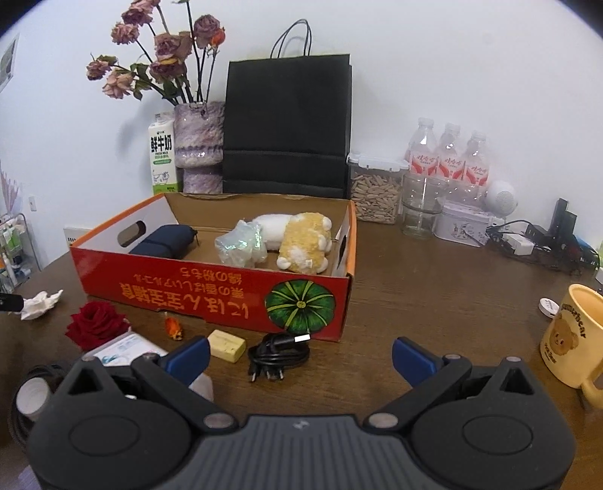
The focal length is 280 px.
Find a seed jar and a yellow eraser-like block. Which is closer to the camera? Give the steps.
Seed jar: pixel (375, 192), depth ≈ 50.6 cm
Yellow eraser-like block: pixel (227, 345), depth ≈ 22.7 cm
Compare the depths: 22.7 < 50.6
Closer to the camera: yellow eraser-like block
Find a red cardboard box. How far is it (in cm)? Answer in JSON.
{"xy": [211, 292], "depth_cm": 24.0}
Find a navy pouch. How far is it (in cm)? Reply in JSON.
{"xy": [162, 241], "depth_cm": 34.7}
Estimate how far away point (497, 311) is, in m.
0.291
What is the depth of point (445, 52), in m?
0.403
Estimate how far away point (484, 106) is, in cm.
43.8
